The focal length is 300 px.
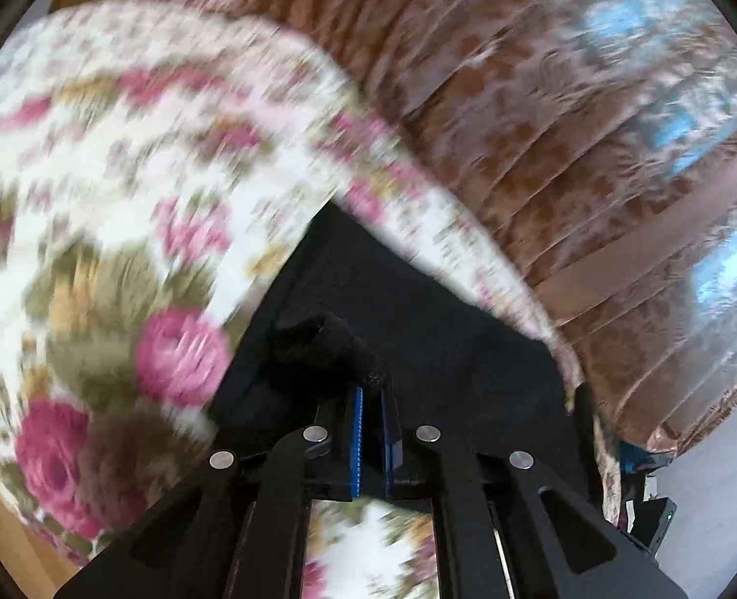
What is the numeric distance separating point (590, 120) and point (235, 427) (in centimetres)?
56.7

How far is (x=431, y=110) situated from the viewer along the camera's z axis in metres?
0.406

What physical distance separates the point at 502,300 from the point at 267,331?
1.256 feet

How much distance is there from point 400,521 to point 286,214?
247 millimetres

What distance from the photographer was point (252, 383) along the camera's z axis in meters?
0.151

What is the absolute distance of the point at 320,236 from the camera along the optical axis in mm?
240

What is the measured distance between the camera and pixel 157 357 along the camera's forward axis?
121 millimetres

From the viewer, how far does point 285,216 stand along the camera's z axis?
234mm

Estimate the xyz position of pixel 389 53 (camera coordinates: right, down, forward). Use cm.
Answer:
(3.1, -37.4, 34.3)

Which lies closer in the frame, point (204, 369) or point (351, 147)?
point (204, 369)

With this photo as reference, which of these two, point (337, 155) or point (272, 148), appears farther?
point (337, 155)

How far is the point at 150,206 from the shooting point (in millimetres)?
150

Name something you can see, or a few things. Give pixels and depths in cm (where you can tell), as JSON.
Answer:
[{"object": "pants", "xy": [420, 308], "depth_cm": 25.7}, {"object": "floral bed cover", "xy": [103, 196]}]

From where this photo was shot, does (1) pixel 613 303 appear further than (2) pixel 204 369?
Yes

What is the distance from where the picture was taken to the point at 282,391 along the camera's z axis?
158mm

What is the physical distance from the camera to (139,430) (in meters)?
0.099

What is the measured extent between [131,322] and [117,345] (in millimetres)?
15

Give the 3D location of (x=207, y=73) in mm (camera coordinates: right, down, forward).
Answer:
(-183, -257, 232)
